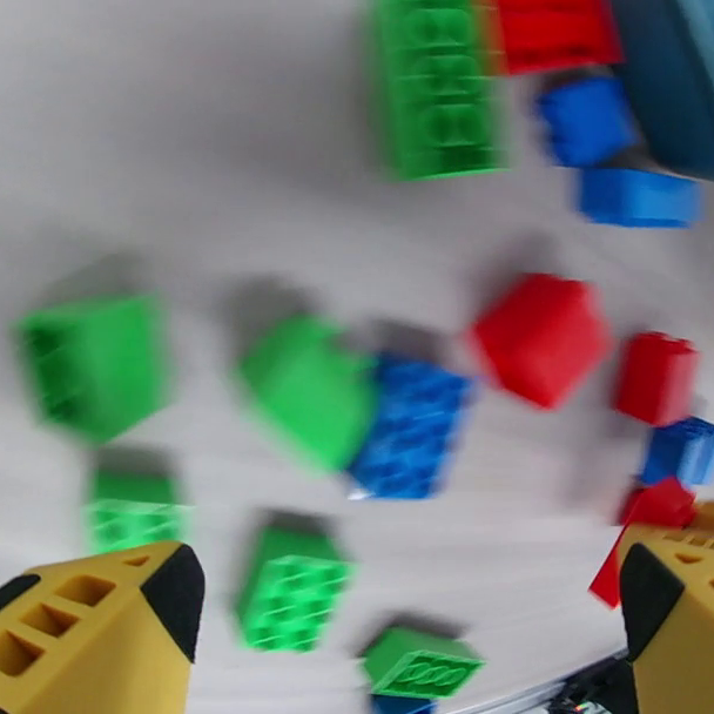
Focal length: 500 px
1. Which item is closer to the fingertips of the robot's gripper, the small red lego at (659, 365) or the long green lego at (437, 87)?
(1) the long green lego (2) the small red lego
1
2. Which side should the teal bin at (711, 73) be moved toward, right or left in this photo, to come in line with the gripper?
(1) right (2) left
2
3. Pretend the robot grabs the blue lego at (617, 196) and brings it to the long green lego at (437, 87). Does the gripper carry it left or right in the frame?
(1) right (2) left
2
